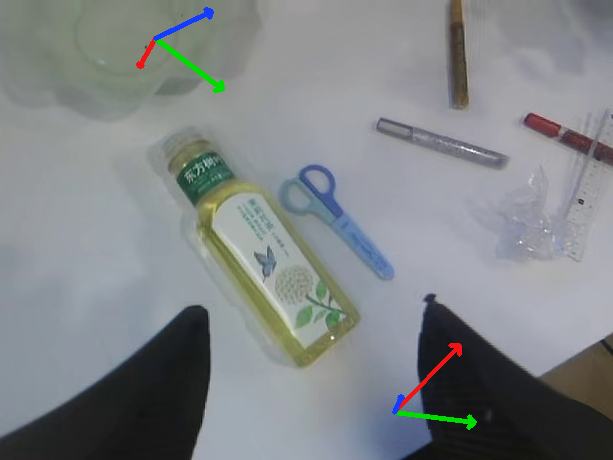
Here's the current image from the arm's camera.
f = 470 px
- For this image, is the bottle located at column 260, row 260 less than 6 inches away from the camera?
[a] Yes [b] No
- b
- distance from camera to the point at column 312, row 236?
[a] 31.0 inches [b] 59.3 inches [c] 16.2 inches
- c
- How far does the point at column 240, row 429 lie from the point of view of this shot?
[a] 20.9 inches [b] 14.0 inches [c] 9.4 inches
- b
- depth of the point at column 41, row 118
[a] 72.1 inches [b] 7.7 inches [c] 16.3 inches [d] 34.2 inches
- c
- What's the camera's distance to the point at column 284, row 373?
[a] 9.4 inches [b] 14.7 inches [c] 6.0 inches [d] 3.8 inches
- b
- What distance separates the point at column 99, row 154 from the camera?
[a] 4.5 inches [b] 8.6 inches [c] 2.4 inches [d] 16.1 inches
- d
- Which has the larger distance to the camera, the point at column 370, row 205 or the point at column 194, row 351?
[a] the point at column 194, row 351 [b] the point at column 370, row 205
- b
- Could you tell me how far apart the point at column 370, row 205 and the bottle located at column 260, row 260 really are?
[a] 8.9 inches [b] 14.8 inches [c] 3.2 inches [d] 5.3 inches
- d
